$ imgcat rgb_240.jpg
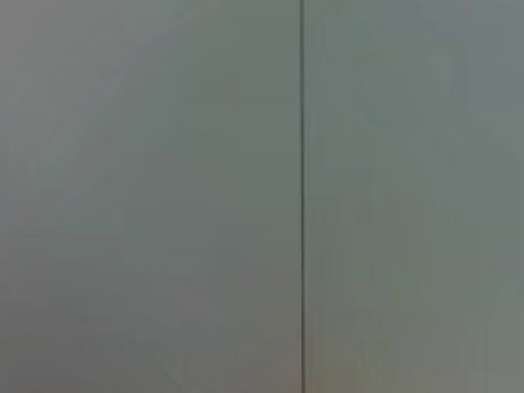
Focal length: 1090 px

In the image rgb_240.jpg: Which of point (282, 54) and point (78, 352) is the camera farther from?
Farther: point (282, 54)

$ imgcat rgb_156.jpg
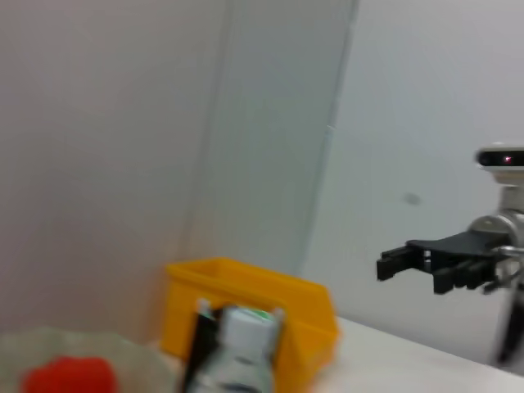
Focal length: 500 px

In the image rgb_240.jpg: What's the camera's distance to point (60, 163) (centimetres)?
60.5 cm, roughly.

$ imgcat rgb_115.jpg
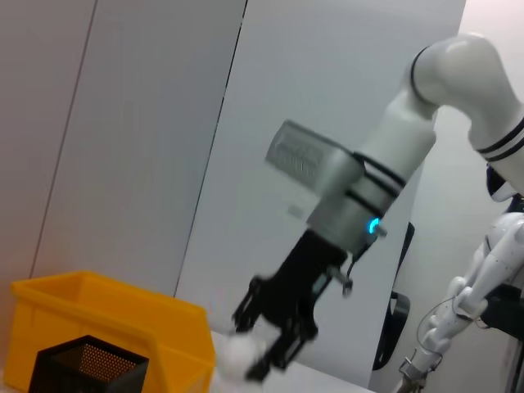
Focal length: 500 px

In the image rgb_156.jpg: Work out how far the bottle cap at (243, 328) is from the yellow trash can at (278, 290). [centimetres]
Just about 44.2 cm.

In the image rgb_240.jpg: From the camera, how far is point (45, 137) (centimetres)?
Roughly 59.8 cm.

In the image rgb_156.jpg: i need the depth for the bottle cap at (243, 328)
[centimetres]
I'd estimate 30.1 cm.

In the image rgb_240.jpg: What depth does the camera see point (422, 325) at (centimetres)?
Roughly 86.9 cm.

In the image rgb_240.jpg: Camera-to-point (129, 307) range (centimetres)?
Roughly 64.0 cm.

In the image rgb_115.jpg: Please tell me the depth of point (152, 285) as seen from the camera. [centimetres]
Somewhere near 92.3 cm.

